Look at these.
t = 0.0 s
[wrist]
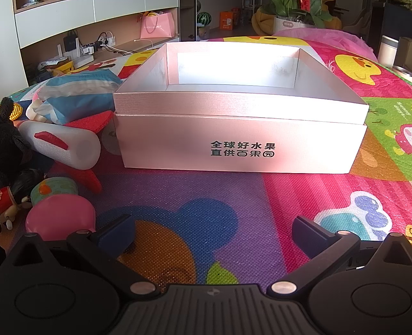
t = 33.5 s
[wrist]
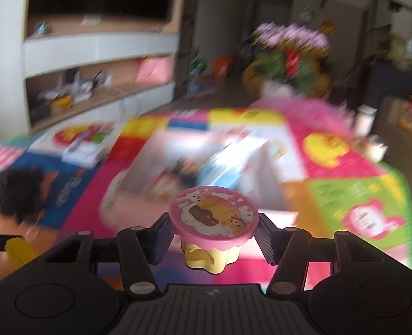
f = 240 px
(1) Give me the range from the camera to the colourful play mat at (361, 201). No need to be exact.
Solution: 389 mm
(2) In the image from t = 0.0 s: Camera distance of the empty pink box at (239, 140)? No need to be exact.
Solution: 173 mm
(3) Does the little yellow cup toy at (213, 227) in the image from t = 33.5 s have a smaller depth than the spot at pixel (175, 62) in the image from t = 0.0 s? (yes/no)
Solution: yes
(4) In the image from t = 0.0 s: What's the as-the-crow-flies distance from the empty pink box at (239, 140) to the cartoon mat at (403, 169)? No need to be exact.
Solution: 225 mm
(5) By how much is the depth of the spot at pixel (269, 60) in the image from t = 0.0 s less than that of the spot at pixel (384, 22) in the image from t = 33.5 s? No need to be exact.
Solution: 1959 mm
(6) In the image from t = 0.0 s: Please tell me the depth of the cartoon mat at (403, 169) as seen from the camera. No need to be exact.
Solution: 222 mm
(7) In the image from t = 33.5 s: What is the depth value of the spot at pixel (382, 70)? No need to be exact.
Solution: 1541 mm
